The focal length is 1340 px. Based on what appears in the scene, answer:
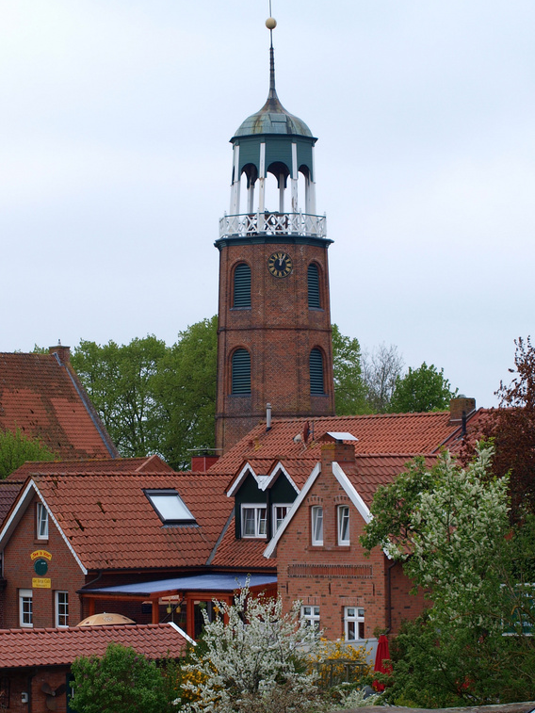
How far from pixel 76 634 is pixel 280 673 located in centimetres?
636

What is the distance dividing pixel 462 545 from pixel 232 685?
4442 mm

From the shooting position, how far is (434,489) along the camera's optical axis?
24689 mm

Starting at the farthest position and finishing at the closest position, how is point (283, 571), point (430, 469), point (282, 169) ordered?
point (282, 169), point (283, 571), point (430, 469)

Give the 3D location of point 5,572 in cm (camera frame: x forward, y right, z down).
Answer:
(3973, -786, 646)

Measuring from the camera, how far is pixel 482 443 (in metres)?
24.9

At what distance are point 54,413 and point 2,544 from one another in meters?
31.8

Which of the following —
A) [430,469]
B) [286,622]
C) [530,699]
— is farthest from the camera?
[430,469]

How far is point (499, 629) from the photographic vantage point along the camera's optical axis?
19.8 meters

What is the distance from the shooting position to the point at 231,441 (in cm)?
6338

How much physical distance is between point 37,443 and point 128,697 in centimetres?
3843

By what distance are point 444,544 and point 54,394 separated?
52.2 m

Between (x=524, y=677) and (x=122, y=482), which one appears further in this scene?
(x=122, y=482)

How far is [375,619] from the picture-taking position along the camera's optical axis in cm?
3232

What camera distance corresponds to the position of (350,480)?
110 ft

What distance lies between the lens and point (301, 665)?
829 inches

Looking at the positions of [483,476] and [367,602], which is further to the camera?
[367,602]

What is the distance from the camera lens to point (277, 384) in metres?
63.1

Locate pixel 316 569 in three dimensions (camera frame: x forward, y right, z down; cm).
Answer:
(3415, 127, 545)

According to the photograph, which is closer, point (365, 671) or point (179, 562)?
point (365, 671)

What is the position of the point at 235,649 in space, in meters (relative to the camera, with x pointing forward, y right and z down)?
(20.93, -0.51, 4.61)

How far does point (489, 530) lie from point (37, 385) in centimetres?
5275

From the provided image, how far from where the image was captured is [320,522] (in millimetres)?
34536
